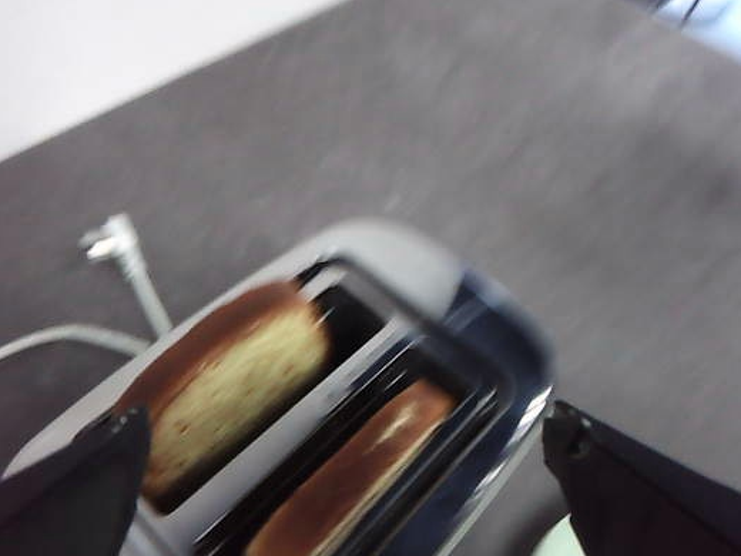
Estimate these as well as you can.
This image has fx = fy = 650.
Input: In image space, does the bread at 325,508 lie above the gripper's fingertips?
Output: No.
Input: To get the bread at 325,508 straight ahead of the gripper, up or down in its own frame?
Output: Down.
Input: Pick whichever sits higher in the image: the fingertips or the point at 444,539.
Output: The fingertips.
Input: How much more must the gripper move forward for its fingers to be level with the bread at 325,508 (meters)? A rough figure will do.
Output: 0.09 meters.
